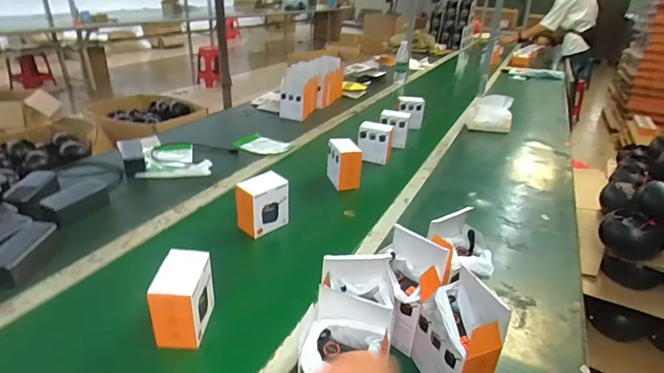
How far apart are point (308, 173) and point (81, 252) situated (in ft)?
1.932

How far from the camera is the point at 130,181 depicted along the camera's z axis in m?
1.053

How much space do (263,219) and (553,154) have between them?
1.046 metres

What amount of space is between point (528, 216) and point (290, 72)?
0.989m

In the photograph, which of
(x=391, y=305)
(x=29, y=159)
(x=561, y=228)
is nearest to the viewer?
(x=391, y=305)

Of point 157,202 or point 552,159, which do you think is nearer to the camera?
point 157,202

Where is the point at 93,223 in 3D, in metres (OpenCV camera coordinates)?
(-0.519, 0.080, 0.879)

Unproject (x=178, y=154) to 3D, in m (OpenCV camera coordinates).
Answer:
(-0.448, -0.093, 1.176)

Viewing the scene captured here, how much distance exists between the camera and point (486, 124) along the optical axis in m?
1.578

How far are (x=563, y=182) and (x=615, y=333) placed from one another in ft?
1.349

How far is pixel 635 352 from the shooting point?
3.313ft

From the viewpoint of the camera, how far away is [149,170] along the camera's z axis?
1083 mm

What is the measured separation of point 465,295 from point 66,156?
5.887ft

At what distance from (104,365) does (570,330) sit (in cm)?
78.8

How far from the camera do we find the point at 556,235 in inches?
36.90

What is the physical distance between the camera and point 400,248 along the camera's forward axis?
63.8cm

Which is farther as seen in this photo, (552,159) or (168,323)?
(552,159)

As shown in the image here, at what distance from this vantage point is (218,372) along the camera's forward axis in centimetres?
73.3

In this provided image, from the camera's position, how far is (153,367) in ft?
2.315

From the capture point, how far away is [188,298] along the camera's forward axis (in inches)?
22.50

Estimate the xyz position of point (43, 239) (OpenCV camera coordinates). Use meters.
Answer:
(-0.532, 0.097, 0.743)

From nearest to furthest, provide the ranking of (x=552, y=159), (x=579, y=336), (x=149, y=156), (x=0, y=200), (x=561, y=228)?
(x=579, y=336), (x=0, y=200), (x=561, y=228), (x=149, y=156), (x=552, y=159)

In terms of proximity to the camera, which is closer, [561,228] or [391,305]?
[391,305]
